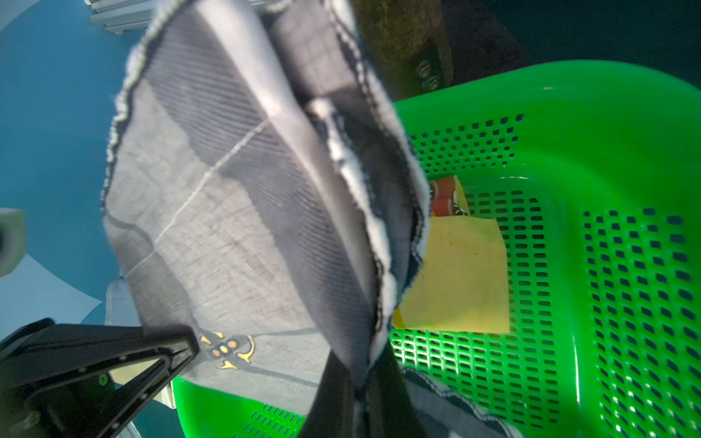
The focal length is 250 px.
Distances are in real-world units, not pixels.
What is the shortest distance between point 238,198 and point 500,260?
0.18 m

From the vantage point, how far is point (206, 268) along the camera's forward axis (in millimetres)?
100

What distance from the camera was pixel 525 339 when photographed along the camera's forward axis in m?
0.19

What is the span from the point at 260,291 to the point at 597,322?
21.5cm

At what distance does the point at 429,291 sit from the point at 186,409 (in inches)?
9.57

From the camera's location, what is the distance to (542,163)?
0.559 feet

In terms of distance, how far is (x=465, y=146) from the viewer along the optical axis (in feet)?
0.56

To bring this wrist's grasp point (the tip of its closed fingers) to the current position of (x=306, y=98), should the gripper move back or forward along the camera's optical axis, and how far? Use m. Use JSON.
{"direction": "back", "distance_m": 0.041}

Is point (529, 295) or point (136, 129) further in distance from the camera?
point (529, 295)

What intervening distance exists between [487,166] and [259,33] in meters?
0.19

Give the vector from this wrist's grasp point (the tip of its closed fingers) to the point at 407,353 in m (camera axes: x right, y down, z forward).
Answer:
(0.054, 0.072, 0.132)

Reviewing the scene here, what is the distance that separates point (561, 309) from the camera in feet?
0.59

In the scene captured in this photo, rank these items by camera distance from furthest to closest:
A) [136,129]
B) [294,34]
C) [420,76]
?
[420,76]
[136,129]
[294,34]

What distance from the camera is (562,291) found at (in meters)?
0.18

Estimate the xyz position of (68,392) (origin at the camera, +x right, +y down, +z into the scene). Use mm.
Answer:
(-129, 78, 113)

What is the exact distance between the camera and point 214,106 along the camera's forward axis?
59mm

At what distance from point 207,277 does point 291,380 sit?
66mm

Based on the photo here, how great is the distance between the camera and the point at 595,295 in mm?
165

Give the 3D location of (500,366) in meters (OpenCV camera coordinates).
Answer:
(0.120, 0.114, 0.194)

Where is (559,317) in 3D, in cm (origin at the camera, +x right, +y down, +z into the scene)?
(15.4, 7.3, 18.0)

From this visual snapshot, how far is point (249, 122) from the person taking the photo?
0.188 feet

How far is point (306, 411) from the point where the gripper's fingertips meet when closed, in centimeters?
7.0

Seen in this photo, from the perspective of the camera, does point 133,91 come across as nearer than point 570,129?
Yes

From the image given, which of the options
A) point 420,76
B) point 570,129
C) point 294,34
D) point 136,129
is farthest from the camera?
point 420,76

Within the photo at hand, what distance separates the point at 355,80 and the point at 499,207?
190mm

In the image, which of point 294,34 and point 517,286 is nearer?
point 294,34

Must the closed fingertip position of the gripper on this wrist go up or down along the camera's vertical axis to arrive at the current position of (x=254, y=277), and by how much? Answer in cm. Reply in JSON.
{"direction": "up", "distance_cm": 2.7}
